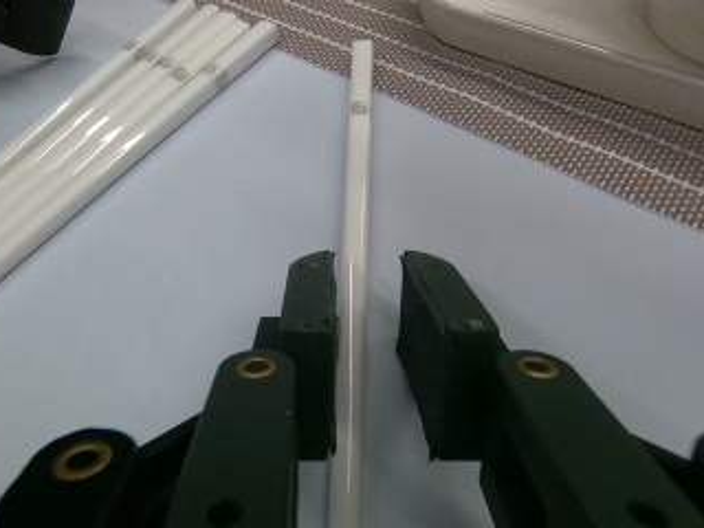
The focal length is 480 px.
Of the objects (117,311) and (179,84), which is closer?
(117,311)

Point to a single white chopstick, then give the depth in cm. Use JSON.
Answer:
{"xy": [359, 141], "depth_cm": 14.2}

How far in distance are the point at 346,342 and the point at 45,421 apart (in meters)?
0.07

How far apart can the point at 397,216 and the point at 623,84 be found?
0.08 m

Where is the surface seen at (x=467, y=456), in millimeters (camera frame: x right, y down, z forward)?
(18, 30, 74)

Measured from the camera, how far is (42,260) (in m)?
0.13

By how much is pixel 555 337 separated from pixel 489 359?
48mm

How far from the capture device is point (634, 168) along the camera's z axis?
136 millimetres

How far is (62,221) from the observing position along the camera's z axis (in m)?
0.13

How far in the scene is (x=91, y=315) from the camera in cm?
11.7

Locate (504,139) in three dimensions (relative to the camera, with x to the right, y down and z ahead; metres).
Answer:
(0.045, -0.037, 0.143)

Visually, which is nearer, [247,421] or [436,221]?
[247,421]

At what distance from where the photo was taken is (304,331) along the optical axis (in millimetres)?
73

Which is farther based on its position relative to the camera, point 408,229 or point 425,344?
point 408,229

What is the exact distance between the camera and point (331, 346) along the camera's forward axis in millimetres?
74

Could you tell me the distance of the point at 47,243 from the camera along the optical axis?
0.13 m

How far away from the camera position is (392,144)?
14.4cm

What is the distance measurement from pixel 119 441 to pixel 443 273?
0.06 m
